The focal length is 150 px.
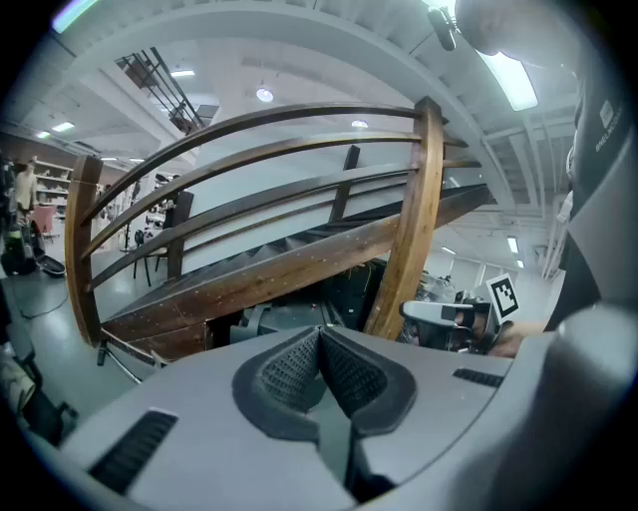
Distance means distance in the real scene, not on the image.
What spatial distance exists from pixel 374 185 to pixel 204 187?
2.666m

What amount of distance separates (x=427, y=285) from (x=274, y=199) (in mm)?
1313

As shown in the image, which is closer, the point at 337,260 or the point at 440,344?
the point at 440,344

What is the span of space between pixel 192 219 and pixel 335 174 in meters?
0.658

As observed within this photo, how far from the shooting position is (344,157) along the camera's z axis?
221.6 centimetres

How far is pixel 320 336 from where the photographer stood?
10.3 centimetres

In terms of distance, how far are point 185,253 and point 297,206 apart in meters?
1.826

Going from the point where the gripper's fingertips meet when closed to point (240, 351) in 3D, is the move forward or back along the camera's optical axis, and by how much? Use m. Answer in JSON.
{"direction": "back", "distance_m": 0.040}

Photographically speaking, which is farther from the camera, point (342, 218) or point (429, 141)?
point (342, 218)

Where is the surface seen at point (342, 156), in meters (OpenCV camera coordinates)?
(0.388, -1.597, 2.209)

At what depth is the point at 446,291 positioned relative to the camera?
109.0 centimetres

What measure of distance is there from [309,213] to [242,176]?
1.136 metres

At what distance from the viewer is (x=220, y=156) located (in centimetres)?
182.3

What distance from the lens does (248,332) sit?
0.613 m

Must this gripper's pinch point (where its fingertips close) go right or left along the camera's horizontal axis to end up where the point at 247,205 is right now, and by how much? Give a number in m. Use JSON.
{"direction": "left", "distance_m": 0.299}

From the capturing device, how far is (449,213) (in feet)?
3.295

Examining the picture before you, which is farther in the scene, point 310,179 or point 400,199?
point 400,199

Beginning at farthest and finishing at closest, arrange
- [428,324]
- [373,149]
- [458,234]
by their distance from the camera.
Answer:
[458,234] > [373,149] > [428,324]

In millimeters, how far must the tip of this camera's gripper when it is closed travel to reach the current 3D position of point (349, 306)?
1451

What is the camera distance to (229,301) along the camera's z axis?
70.5 cm

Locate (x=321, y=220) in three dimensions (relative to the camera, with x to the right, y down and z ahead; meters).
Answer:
(0.040, -0.496, 2.211)

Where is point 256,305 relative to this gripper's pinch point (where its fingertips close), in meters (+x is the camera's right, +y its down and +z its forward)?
(-0.337, 0.226, 0.630)

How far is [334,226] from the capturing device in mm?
1800

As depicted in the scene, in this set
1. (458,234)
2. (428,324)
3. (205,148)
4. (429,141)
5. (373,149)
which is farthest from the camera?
(458,234)

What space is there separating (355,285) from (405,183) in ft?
7.645

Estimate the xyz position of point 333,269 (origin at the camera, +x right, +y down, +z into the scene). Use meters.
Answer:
(0.081, 0.093, 0.822)

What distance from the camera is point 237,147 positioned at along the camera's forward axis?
1869mm
